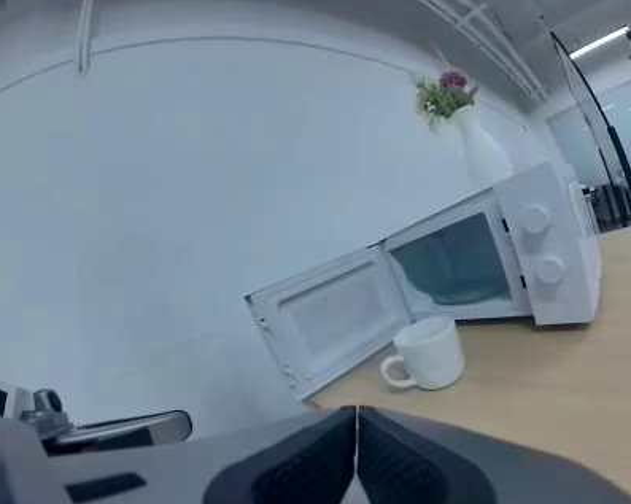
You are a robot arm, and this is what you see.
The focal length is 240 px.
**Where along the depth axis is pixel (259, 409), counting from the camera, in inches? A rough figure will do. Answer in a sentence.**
The distance from the camera to pixel (259, 409) is 23 in.

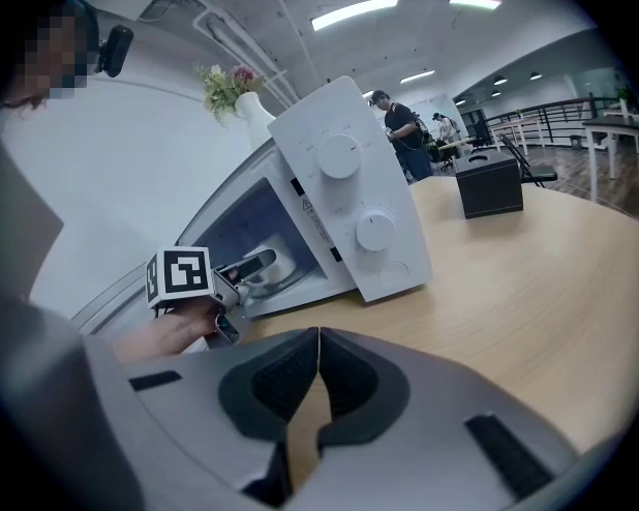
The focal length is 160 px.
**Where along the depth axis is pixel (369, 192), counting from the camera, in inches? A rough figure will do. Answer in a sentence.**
The distance from the camera to pixel (369, 192) is 5 in.

